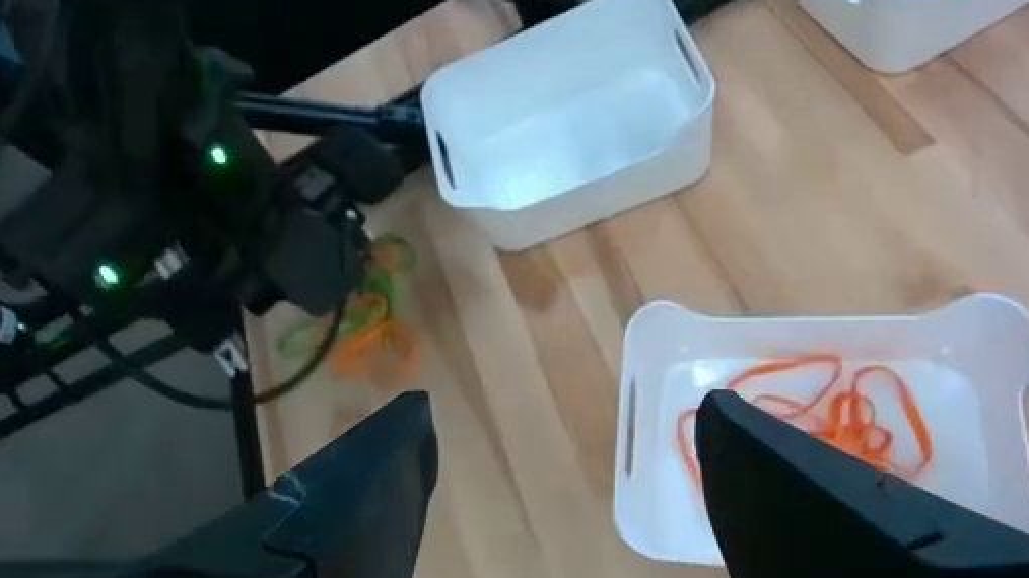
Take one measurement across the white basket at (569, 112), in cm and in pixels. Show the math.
Real span ≈ 15.4 cm
Opposite edges: (529, 30), (612, 213)
Span in pixels = √((612 - 529)² + (213 - 30)²) = 201 px
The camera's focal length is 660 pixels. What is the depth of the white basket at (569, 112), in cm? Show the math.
Distance = focal length · real span / span in pixels = 660 · 15.4 / 201 = 50.6 cm
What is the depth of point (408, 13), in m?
0.730
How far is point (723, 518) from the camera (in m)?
0.096
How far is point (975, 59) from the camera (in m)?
0.455
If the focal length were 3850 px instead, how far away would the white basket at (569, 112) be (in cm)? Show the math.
Distance = focal length · real span / span in pixels = 3850 · 15.4 / 201 = 295.0 cm
